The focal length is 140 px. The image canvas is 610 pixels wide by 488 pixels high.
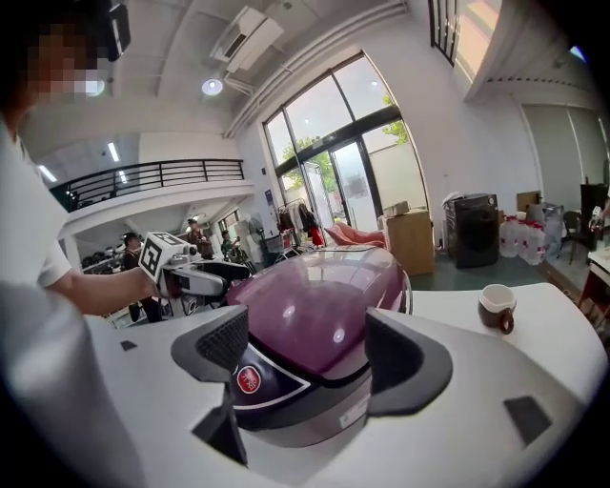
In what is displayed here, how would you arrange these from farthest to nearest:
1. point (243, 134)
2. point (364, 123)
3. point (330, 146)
point (243, 134) > point (330, 146) > point (364, 123)

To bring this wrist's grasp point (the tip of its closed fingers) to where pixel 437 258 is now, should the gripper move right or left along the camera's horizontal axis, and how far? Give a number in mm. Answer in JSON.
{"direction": "right", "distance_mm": 2100}

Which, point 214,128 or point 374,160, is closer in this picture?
point 374,160

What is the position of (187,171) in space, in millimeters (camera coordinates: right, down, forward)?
(-3359, -1941, 3212)

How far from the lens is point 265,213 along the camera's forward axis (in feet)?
15.045

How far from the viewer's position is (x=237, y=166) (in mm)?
4442

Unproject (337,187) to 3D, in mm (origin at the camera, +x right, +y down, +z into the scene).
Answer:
(767, -1220, 3241)

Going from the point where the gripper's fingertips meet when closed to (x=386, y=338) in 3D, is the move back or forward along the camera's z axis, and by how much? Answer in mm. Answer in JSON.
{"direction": "back", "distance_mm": 58}

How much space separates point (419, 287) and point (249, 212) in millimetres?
5248

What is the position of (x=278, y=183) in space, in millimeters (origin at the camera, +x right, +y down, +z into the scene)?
(-806, -1700, 4207)

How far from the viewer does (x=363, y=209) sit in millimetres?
2996

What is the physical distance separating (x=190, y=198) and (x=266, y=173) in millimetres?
2276

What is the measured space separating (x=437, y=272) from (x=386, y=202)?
5.466ft

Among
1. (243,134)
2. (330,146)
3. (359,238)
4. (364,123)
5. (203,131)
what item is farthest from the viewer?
(243,134)

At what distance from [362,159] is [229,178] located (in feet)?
13.125

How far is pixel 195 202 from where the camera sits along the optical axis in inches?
138.61

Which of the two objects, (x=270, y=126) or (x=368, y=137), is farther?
(x=270, y=126)

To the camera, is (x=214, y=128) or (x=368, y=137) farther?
(x=214, y=128)

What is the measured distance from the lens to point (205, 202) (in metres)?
4.340

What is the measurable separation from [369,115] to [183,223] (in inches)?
290.59

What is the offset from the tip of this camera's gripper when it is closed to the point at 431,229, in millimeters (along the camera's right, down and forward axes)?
(1528, -172, 1310)

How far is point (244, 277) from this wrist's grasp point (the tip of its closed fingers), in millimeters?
194

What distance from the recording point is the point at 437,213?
77.77 inches

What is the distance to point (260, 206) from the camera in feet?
15.161

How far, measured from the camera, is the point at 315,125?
3.033m

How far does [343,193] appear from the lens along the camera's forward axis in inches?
124.06

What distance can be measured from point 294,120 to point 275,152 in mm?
1101
